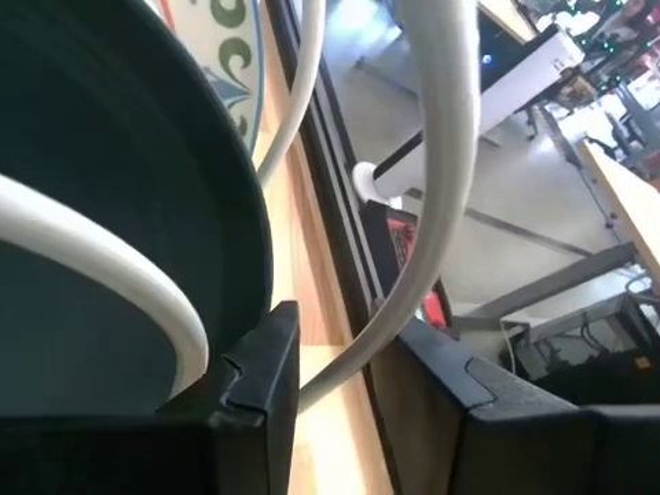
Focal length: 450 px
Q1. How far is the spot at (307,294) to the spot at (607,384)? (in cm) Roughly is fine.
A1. about 192 cm

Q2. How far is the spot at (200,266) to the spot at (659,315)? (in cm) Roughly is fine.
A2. about 204 cm

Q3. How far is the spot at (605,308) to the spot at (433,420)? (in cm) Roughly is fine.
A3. about 212 cm

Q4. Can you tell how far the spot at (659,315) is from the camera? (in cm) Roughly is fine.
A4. about 172 cm

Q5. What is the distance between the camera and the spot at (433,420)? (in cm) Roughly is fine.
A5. about 7 cm

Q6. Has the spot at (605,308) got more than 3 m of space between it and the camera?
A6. no

